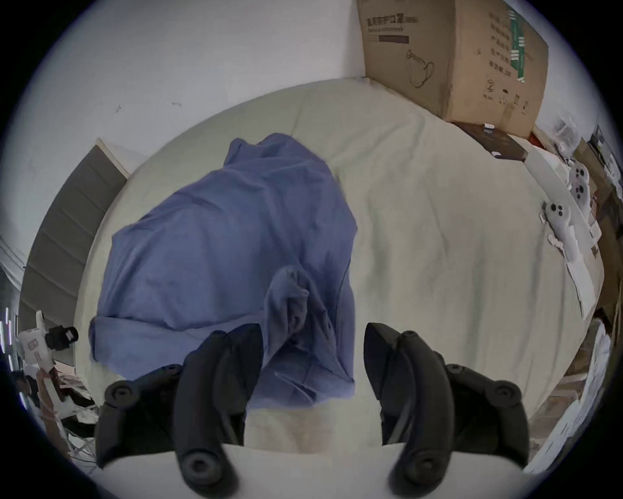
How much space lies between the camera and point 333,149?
11.27 inches

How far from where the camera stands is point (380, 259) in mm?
181

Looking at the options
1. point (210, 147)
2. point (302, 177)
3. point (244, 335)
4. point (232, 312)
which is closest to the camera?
point (244, 335)

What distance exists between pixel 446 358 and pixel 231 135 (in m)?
0.628

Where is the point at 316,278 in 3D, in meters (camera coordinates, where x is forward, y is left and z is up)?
(0.190, -0.005, -0.030)

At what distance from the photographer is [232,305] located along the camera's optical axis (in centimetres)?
19.9

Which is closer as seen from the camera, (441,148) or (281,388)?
(281,388)

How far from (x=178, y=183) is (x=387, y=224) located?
0.475m

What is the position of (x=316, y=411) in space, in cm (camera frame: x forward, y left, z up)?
(12.8, -0.5, -14.9)

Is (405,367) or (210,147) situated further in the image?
(210,147)

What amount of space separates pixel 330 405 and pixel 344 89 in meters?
0.796

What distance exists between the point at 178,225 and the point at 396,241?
0.333m

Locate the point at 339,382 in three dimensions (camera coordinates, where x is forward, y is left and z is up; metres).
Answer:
(0.141, -0.026, -0.122)

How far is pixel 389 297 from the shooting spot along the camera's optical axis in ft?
0.533

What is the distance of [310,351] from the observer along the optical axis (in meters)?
0.160

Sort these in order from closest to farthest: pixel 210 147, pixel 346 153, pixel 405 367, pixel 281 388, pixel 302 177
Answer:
pixel 405 367, pixel 281 388, pixel 302 177, pixel 346 153, pixel 210 147

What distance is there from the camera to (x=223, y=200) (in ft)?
0.835

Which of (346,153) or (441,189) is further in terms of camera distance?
(346,153)

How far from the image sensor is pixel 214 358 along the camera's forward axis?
0.063 meters

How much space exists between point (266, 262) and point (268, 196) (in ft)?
0.289

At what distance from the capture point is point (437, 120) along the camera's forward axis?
0.312 metres

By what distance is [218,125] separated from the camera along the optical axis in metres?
0.533

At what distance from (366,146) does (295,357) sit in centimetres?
32.5
